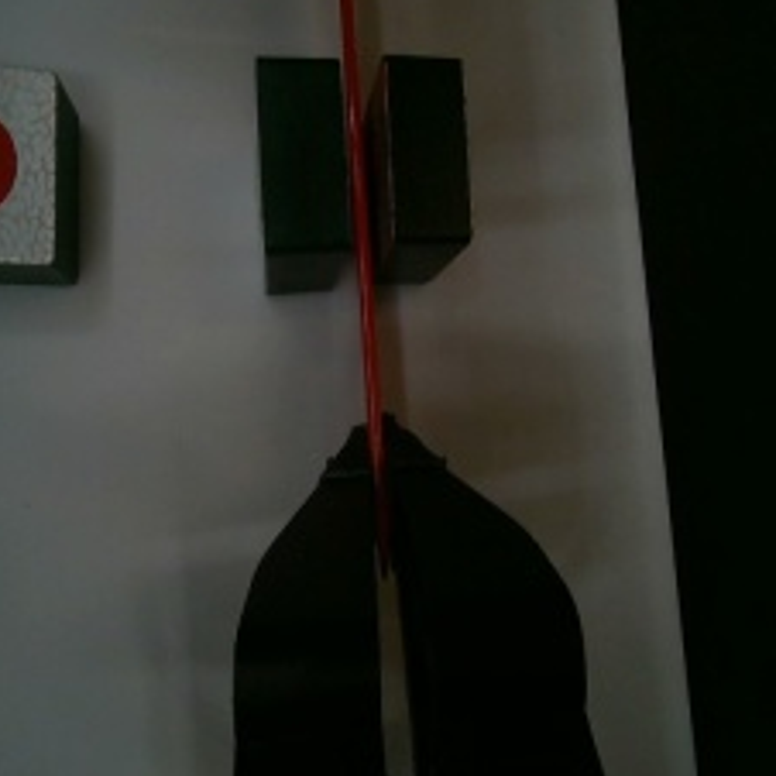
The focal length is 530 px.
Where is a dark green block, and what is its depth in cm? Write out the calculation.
Location: (303, 169)
Opposite edges: (263, 177), (346, 172)
Size in the image = √((346 - 263)² + (177 - 172)²) = 83 px
Physical size ≈ 1.7 cm
Depth = focal length · physical size / size in the image = 530 · 1.7 / 83 = 10.9 cm
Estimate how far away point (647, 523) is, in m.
0.156
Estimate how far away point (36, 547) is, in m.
0.132
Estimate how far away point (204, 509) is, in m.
0.137
